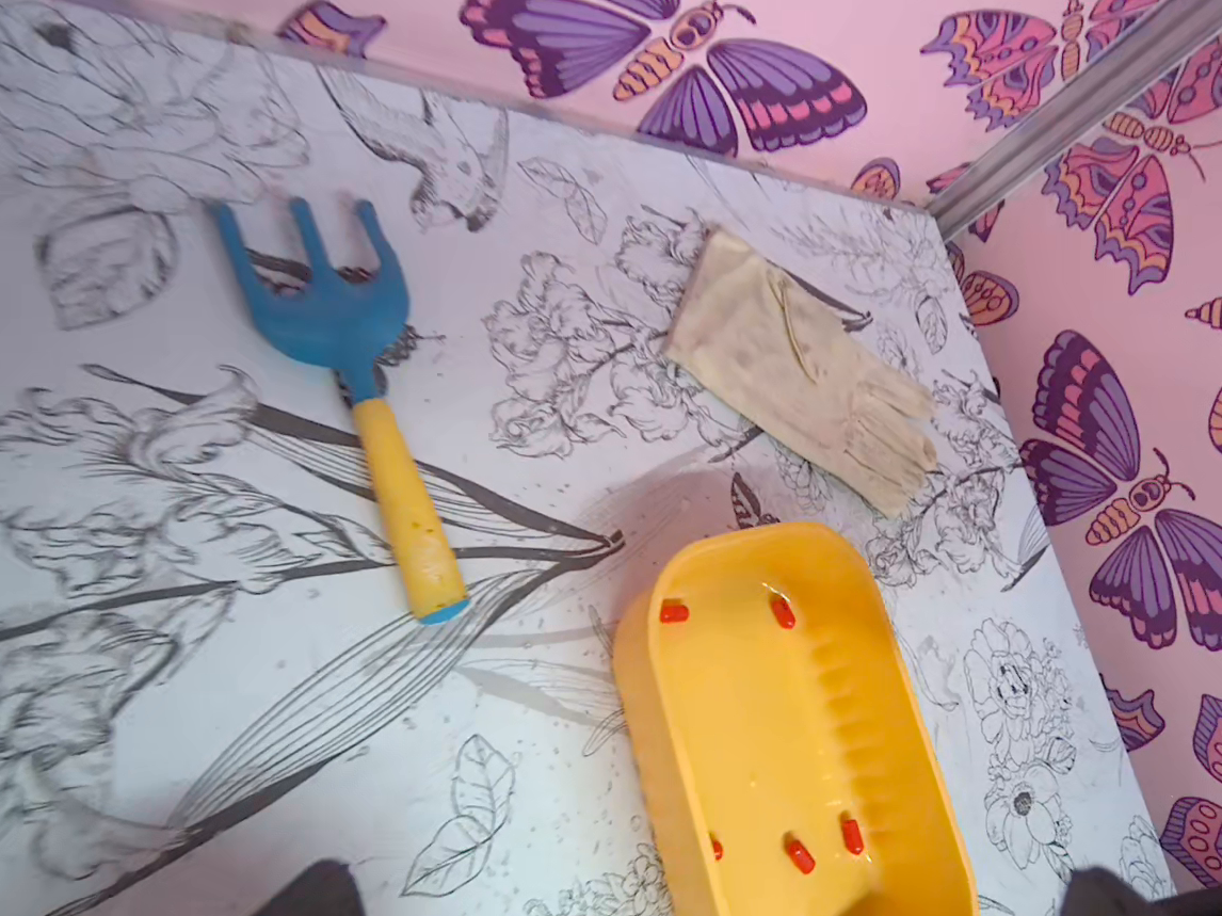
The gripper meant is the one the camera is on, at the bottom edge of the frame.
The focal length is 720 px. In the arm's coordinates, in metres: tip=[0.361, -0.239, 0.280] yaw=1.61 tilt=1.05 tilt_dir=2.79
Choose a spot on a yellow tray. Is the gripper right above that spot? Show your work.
Yellow tray: pixel (773, 720)
Going straight down, the gripper lands at: (351, 893)
Offset right in the image ≈ 0.218 m
Offset up in the image ≈ 0.087 m
Image right, in the arm's axes = (cos(yaw), sin(yaw)) = (cos(1.61), sin(1.61)) = (-0.039, 0.999)
Image up, in the arm's axes = (-sin(yaw), cos(yaw)) = (-0.999, -0.039)
Move = offset right × image right + offset up × image up = 0.218 × (-0.039, 0.999) + 0.087 × (-0.999, -0.039) = (-0.095, 0.214) m
New position = tip + move = (0.361, -0.239) + (-0.095, 0.214) = (0.266, -0.025) m
Length of the move = √((-0.095)² + 0.214²) = 0.234 m
Lined up (within 0.02 m)? 0.234 ≥ 0.02, so no
